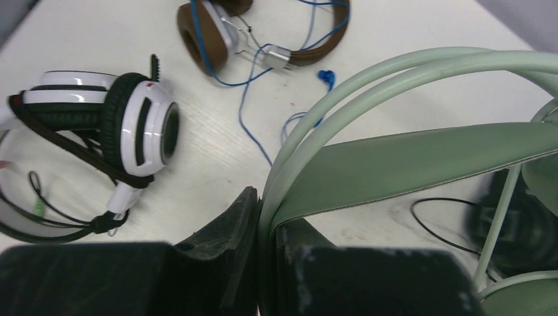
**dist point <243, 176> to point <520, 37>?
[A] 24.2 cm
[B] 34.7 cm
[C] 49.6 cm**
C

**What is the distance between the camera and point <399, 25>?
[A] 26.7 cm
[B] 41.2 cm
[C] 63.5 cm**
B

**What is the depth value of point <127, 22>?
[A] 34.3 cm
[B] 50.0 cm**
A

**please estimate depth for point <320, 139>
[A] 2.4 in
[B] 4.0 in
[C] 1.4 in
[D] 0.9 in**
B

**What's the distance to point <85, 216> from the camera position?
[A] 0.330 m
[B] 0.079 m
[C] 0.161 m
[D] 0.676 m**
A

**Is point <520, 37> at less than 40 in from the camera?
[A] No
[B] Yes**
B

